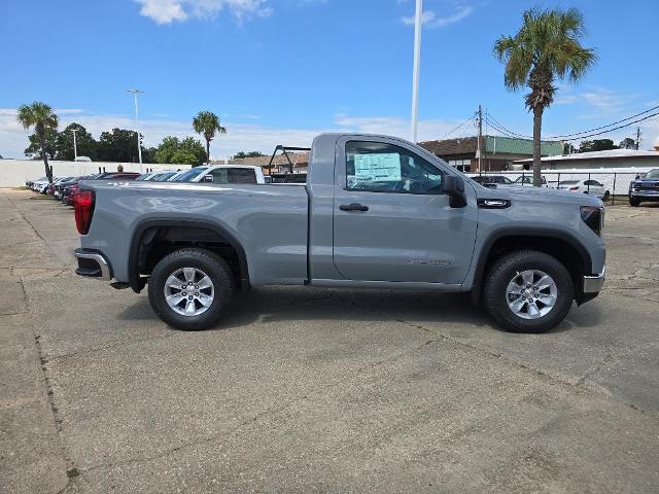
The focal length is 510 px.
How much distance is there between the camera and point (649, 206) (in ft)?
84.7

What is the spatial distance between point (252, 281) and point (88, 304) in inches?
101

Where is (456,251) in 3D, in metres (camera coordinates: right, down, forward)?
(1.23, 0.04, 4.98)

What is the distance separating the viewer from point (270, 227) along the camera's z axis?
4.98 m

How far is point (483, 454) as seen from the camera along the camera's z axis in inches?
119

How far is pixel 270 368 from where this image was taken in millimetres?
4234

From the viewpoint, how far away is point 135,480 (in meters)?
2.76

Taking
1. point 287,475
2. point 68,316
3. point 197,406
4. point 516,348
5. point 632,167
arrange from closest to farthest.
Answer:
point 287,475
point 197,406
point 516,348
point 68,316
point 632,167

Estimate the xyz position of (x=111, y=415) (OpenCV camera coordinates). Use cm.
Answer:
(-146, 113, 345)

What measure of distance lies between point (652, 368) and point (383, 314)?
2590 mm

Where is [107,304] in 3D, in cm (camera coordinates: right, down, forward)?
(-273, 70, 633)

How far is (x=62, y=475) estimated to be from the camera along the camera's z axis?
279cm

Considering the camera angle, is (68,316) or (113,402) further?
(68,316)

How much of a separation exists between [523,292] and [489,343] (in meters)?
0.66

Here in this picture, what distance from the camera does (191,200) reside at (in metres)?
4.94

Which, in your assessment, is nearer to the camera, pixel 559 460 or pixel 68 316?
pixel 559 460

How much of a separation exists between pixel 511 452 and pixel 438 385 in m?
0.94

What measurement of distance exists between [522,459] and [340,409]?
1.20 meters

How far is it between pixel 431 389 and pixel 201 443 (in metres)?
1.72

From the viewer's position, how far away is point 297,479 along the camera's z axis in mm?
2770

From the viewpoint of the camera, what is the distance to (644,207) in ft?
82.5

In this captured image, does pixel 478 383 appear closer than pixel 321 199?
Yes

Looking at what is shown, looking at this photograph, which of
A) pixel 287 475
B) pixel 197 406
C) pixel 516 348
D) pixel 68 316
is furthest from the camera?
pixel 68 316
